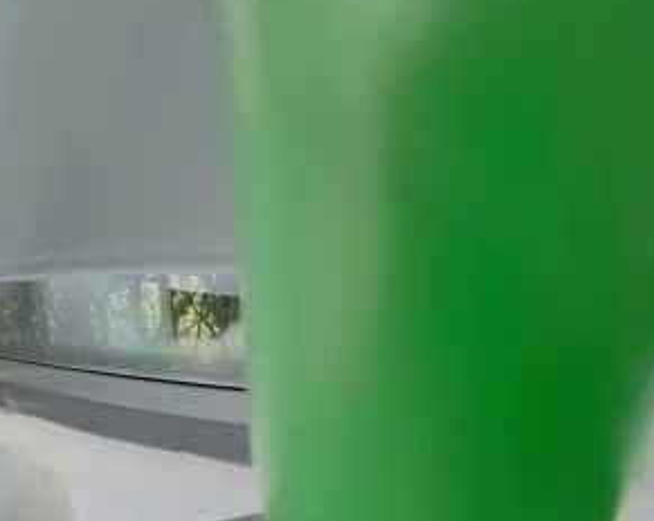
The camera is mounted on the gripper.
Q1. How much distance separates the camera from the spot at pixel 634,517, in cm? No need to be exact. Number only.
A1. 17

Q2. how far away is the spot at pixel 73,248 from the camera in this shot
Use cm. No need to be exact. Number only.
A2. 22

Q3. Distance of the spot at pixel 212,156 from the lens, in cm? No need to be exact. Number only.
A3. 19

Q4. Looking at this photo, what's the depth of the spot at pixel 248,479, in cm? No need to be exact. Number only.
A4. 28

